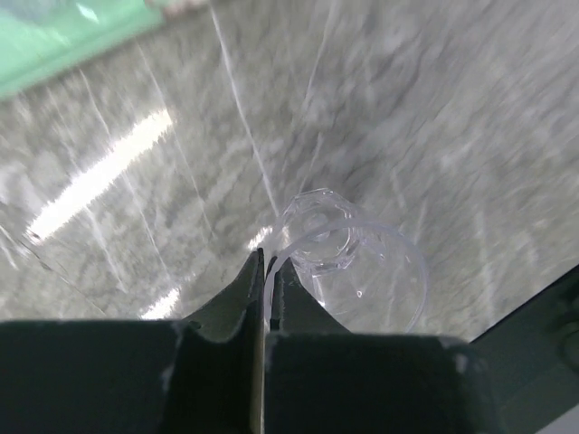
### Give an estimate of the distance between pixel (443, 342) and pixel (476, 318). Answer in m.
0.265 metres

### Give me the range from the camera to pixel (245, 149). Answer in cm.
20.4 centimetres

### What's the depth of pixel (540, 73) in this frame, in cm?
21.1 centimetres

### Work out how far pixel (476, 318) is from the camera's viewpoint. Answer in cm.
25.9 centimetres

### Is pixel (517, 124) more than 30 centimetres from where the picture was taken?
No

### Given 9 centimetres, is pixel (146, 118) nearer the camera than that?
No

